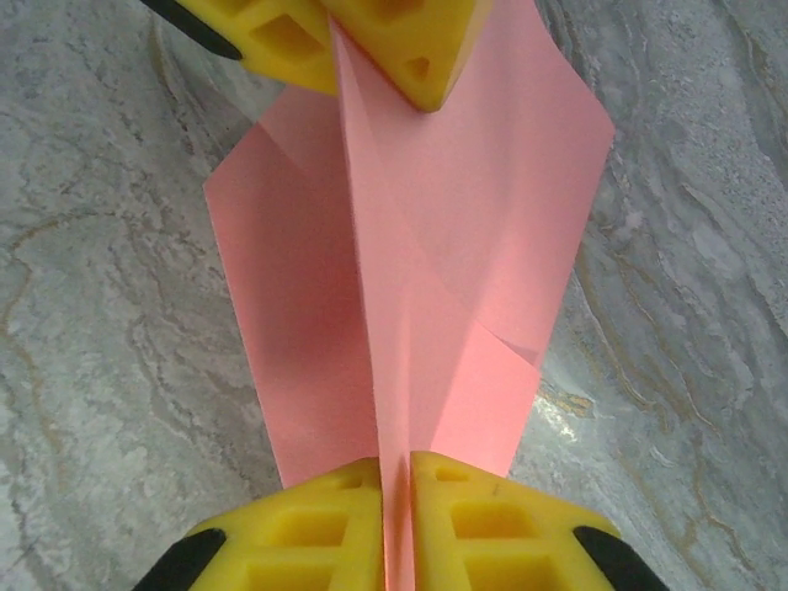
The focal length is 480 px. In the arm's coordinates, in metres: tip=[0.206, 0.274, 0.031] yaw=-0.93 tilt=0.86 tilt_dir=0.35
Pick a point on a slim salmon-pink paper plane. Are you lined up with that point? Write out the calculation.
Slim salmon-pink paper plane: at (438, 233)
Where the gripper would land if it went straight down: (401, 478)
Error right in the picture ≈ 0.011 m
Error up in the picture ≈ 0.057 m
Picture right, in the arm's axes = (cos(yaw), sin(yaw)) = (cos(-0.93), sin(-0.93)) = (0.598, -0.802)
Picture up, in the arm's axes = (-sin(yaw), cos(yaw)) = (0.802, 0.598)
Move = error right × picture right + error up × picture up = 0.011 × (0.598, -0.802) + 0.057 × (0.802, 0.598) = (0.052, 0.025) m
New position = tip + move = (0.206, 0.274) + (0.052, 0.025) = (0.258, 0.299) m
Length of the move = √(0.052² + 0.025²) = 0.058 m
Lined up (within 0.02 m)? 0.058 ≥ 0.02, so no
